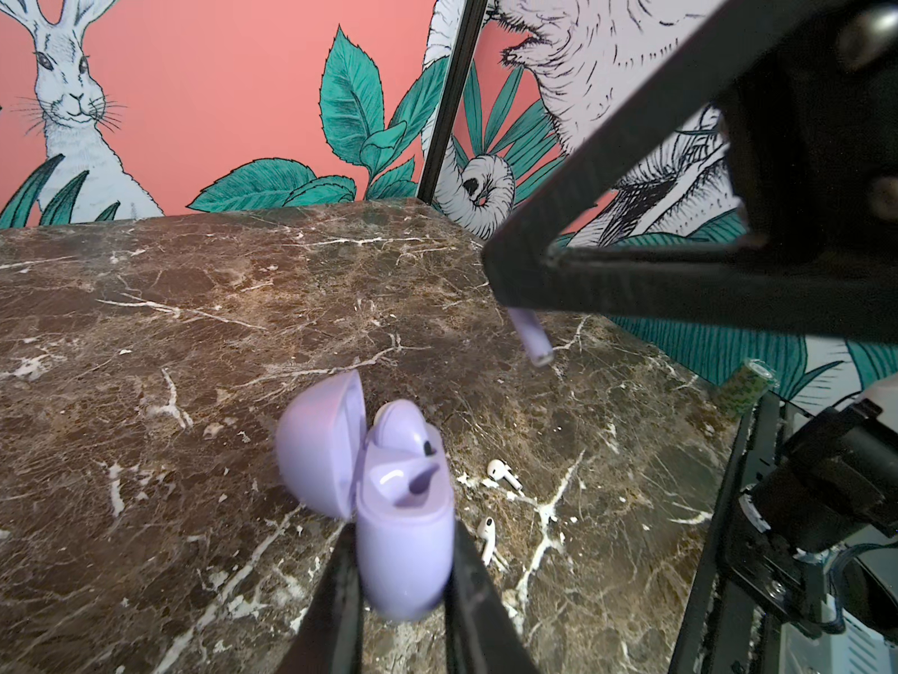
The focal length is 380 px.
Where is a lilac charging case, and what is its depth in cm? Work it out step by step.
Position in the image: (352, 469)
Endpoints: (311, 386), (448, 579)
Size in the image = sqrt((448 - 311)^2 + (579 - 386)^2) = 237 px
Physical size: about 4.9 cm
Depth = focal length * physical size / size in the image = 380 * 4.9 / 237 = 7.9 cm
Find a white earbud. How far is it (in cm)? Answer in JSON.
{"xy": [498, 469], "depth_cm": 34.4}
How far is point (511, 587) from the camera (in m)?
0.278
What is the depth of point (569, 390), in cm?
47.3
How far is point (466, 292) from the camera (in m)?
0.606
